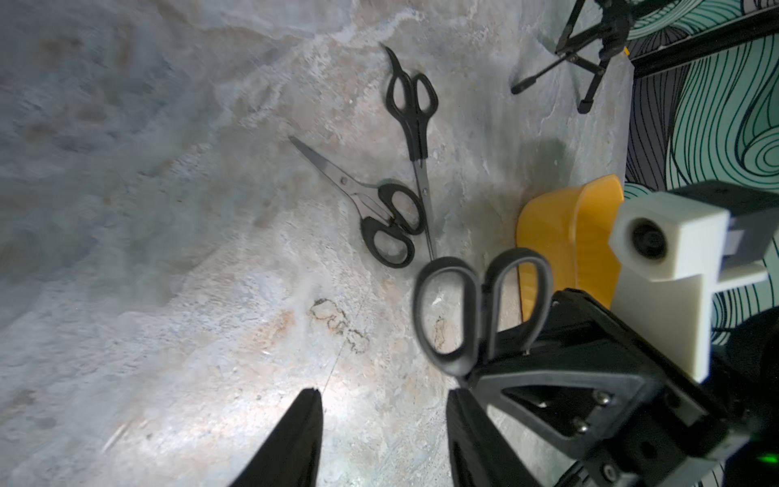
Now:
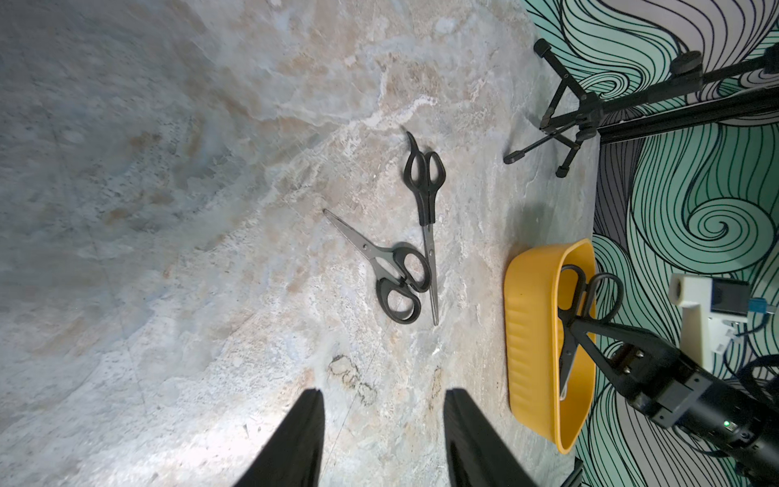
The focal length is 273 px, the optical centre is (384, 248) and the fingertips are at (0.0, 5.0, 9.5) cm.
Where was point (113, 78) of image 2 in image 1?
out of view
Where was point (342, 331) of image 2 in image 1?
[323, 273]
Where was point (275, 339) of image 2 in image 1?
[244, 278]
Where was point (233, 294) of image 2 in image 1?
[190, 226]
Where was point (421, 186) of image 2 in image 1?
[408, 115]
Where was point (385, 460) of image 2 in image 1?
[383, 411]
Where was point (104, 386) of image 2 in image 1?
[49, 316]
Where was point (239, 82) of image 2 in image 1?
out of view
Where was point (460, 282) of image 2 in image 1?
[463, 227]
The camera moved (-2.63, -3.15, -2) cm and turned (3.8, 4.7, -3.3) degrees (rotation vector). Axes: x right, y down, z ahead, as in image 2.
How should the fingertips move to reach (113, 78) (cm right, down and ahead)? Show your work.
Match in image 1: out of view, so can't triangulate
Depth by eye ≈ 11.9 cm
Right of the camera ≈ -11.8 cm
Down from the camera ≈ -7.0 cm
Offset = (right, down, depth) − fingertips = (-11.8, -7.0, 11.9) − (0.0, 5.0, 9.5) = (-11.8, -12.0, 2.4) cm
Would the fingertips close on that exact spot? no
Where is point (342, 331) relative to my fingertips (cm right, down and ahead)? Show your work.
Match in image 1: (323, 273)
Lens distortion: small
Corrected for the turn = (323, 273) rotated by (-3.8, -4.7, 3.3) degrees = (296, 288)
Shift in x = 296 − 342 = -46 px
Pixels from centre = 296 − 384 = -88 px
Depth = (focal length × move right − pixels from centre × move ahead) / shift = (273 × (-2.63) − (-88) × (-2)) / (-46) = (-717.99 − 176) / (-46) = -893.99 / (-46) = 19.4 cm
Right of the camera ≈ -3.0 cm
Down from the camera ≈ 5.5 cm
Offset = (right, down, depth) − fingertips = (-3.0, 5.5, 19.4) − (0.0, 5.0, 9.5) = (-3.0, 0.5, 9.9) cm
Would the fingertips close on that exact spot? no
